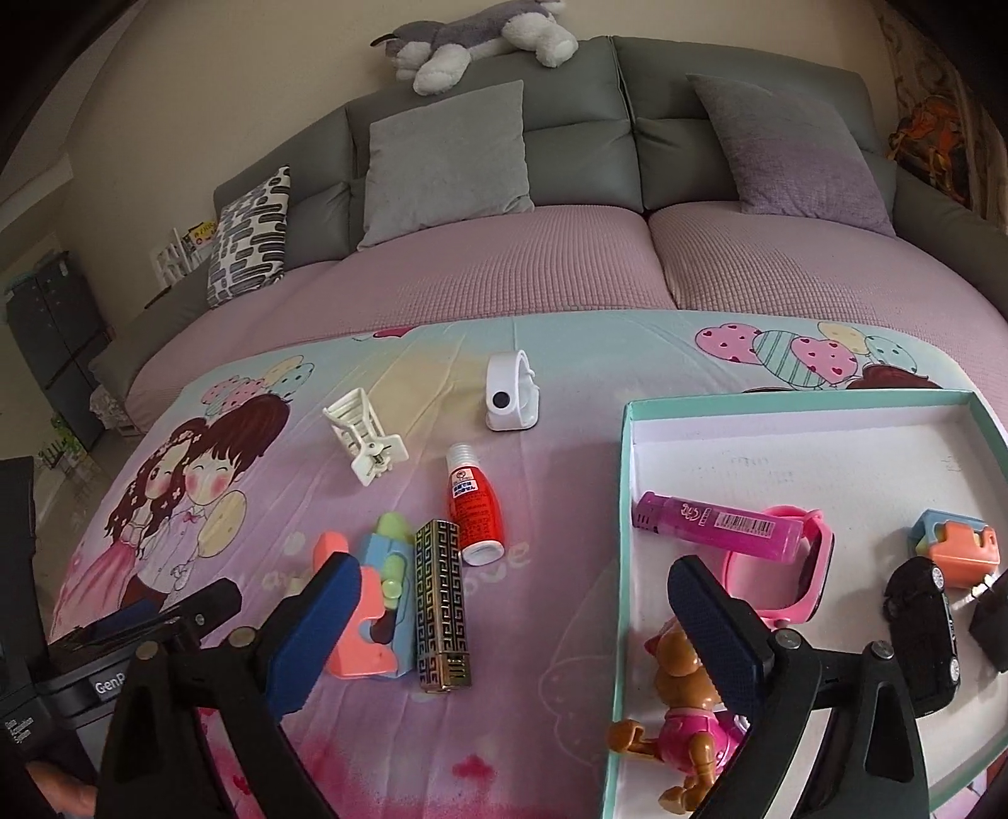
What is the distance between the camera and the orange toy @ (355, 658)? Measure in cm. Roughly is fine.
14 centimeters
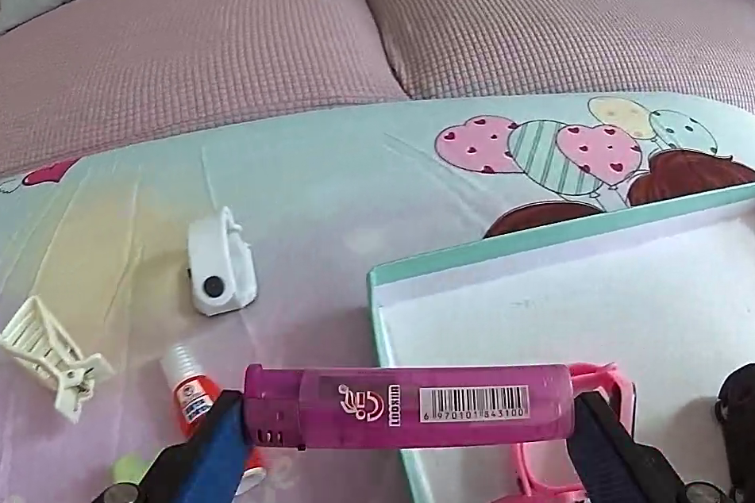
What is the distance between the camera and the purple lighter? Measure in cm. Roughly is fine.
11 centimeters
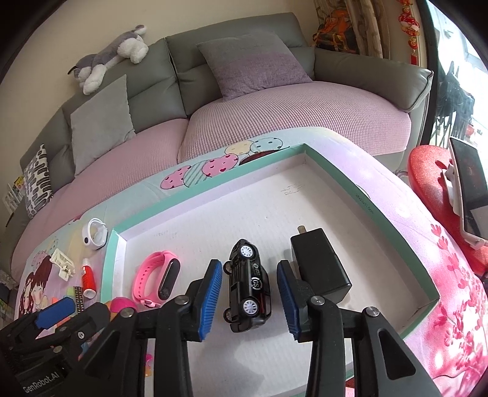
What is the distance between the camera and the black toy car? Measure in cm. Roughly is fine.
11 centimeters
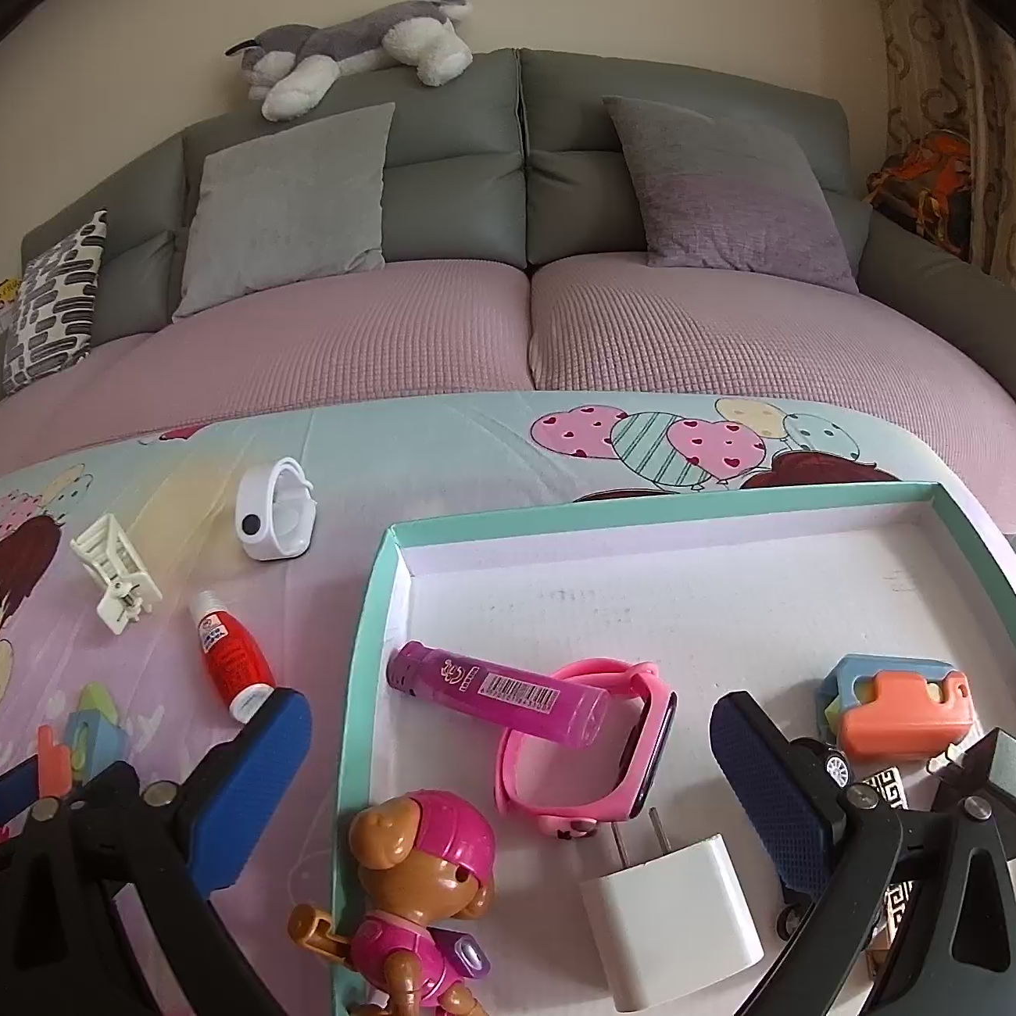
What is the distance between the camera and the purple tube? Measure in cm. Roughly is fine.
14 centimeters
